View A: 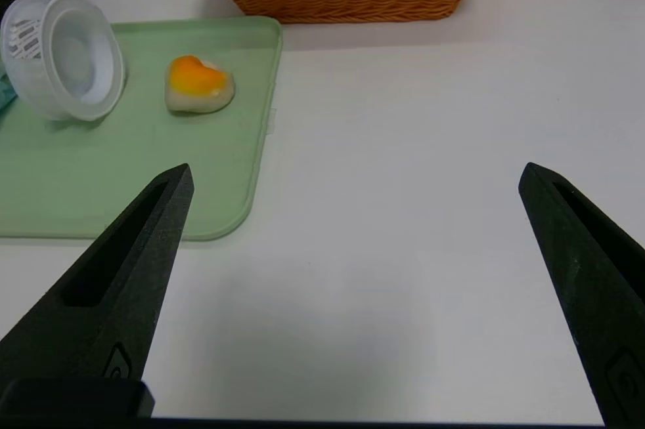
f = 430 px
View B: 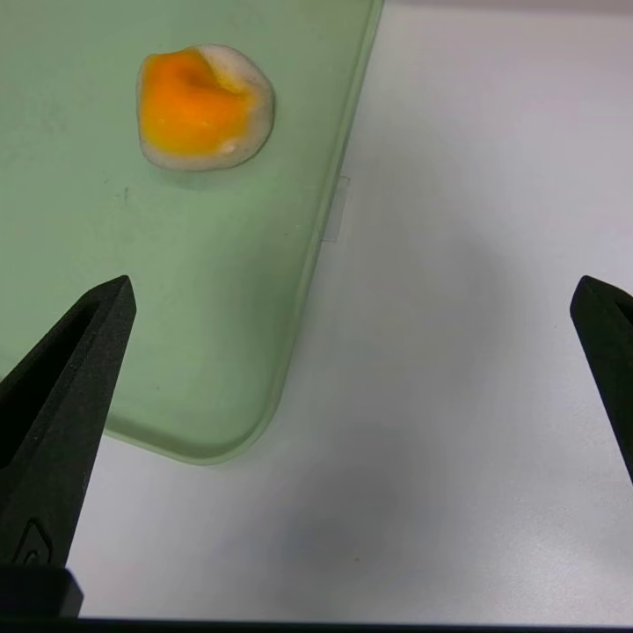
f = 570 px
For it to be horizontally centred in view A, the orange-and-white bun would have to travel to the right.
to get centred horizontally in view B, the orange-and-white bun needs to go right.
